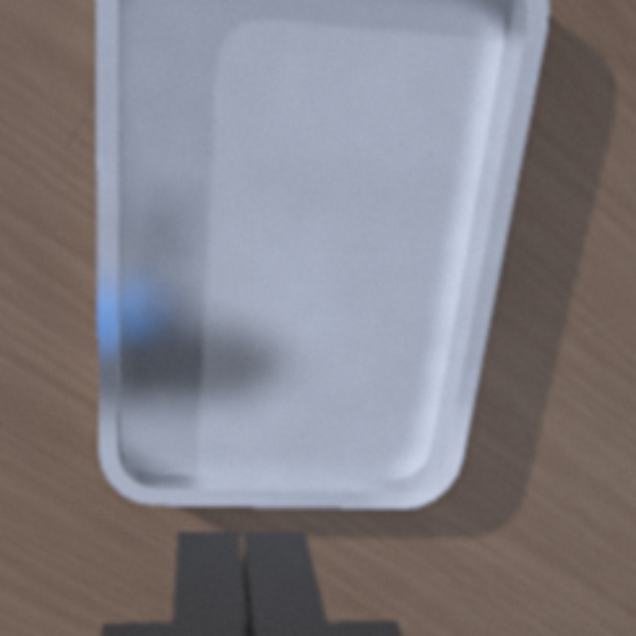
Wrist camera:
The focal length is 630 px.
Depth comparison of the spot at <587, 397> and the tray near <301, 202>: the farther is the spot at <587, 397>.
Looking through the camera, the spot at <168, 538> is about twenty-two centimetres away.
The distance between the lens and the spot at <204, 191> is twenty centimetres.
